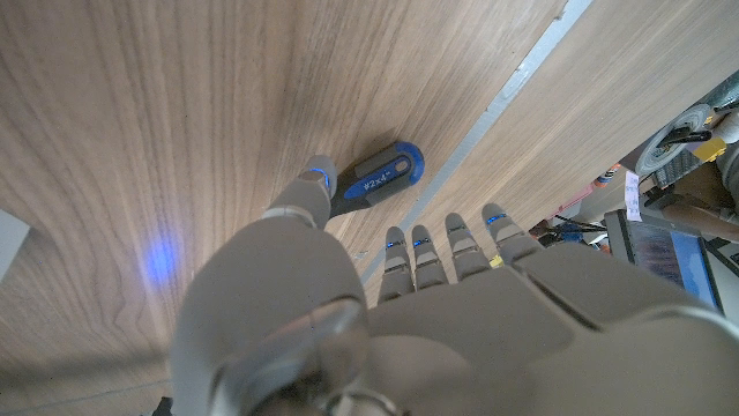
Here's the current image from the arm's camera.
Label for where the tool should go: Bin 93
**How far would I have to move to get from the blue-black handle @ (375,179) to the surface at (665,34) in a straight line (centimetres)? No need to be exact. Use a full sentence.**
The distance separating the blue-black handle @ (375,179) and the surface at (665,34) is roughly 26 centimetres.

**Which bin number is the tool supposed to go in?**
The tool should go in bin 93.

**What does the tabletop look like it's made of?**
It looks like wood or a wood-grain laminate.

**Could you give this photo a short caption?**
Robot hand reaching beside a tool handle

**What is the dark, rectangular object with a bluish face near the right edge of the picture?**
It looks like a screen.

